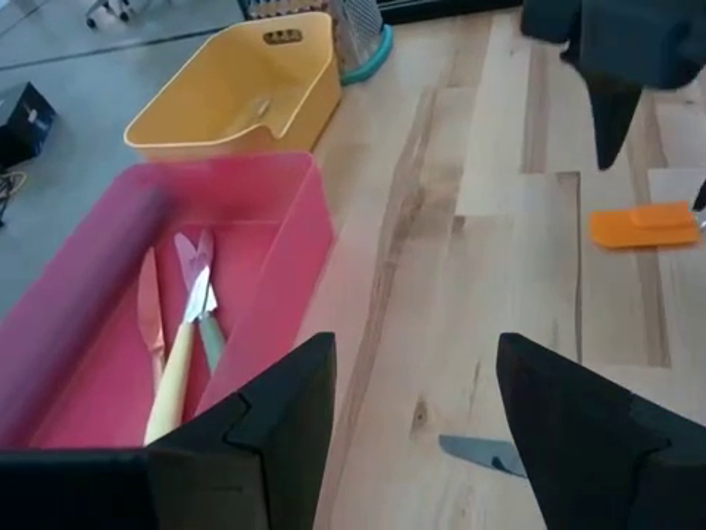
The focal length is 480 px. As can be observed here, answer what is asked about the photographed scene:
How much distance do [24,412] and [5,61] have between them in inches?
193.86

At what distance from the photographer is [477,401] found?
0.260m

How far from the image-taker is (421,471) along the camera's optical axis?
0.245 metres

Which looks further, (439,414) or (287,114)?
(287,114)

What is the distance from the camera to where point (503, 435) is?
0.244 meters

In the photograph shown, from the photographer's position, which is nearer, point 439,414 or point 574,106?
point 439,414

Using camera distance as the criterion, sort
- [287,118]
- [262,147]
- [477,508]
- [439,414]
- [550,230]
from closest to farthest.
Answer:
1. [477,508]
2. [439,414]
3. [550,230]
4. [262,147]
5. [287,118]

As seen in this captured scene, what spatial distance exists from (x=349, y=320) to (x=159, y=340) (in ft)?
0.473

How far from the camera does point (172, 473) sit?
1.54 inches

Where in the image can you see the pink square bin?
(286, 195)

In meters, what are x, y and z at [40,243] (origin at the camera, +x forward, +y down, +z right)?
(2.218, -0.097, -1.419)

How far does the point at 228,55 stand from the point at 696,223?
1.493 ft

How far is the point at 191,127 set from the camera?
1.577ft

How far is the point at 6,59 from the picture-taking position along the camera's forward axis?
4.086 metres

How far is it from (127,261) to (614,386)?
409mm

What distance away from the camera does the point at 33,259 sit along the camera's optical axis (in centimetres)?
214.6

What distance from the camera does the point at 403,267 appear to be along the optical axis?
1.103ft

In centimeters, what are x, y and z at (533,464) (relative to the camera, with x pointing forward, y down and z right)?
(8.6, 3.7, 3.3)
